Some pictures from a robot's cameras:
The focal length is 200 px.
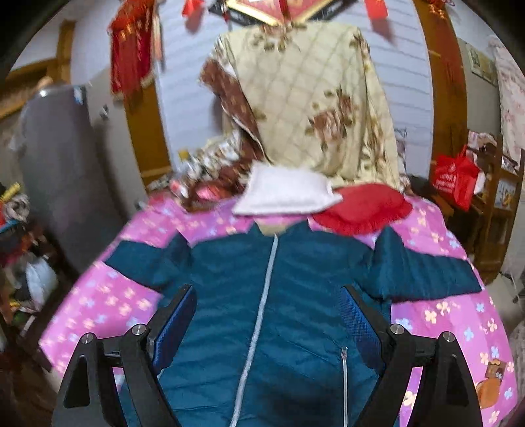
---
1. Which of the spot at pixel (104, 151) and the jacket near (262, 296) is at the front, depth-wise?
the jacket near (262, 296)
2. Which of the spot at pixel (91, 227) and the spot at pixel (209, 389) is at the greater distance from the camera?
My answer is the spot at pixel (91, 227).
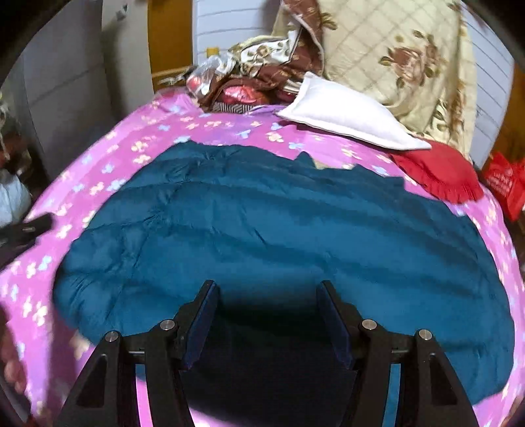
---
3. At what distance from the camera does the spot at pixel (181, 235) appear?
Estimated at 14.9 centimeters.
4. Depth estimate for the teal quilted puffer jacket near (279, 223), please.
Estimated at 15.3 centimeters.
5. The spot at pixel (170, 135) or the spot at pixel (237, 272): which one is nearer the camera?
The spot at pixel (237, 272) is closest.
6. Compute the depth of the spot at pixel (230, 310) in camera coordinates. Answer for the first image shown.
Depth: 41.7 centimeters.
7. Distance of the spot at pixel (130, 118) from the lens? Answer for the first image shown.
I'd say 106.5 centimeters.
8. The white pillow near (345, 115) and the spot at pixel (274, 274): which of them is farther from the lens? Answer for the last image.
The white pillow near (345, 115) is more distant.
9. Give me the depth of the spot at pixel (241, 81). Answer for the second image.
I'd estimate 58.7 centimeters.
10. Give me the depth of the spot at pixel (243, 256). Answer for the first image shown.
About 57.3 centimeters from the camera.
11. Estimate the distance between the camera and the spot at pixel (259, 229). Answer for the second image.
Somewhere near 15.1 centimeters.
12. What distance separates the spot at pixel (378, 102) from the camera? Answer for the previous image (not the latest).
The depth is 69.6 centimeters.
